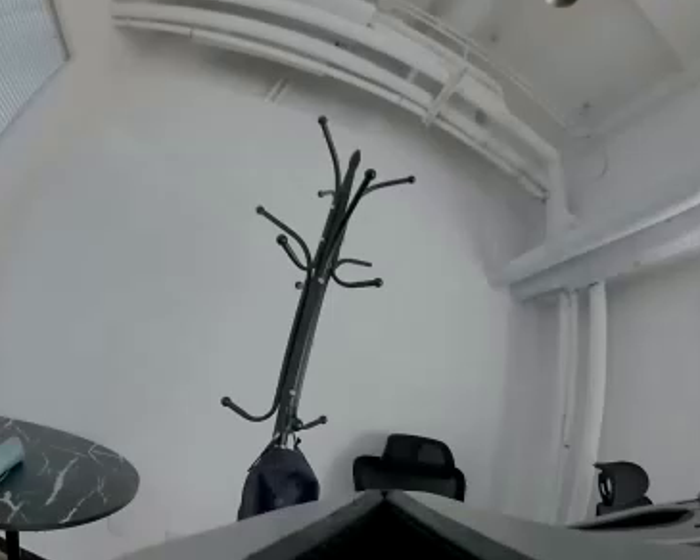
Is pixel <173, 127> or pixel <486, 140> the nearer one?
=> Pixel <173, 127>.
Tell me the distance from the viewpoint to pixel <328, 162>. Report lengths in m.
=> It's roughly 1.63 metres from the lens.
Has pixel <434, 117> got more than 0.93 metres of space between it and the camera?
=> Yes
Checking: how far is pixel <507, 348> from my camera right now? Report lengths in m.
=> I'd estimate 1.57 metres.
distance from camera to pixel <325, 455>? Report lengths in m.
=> Looks like 1.07 metres.
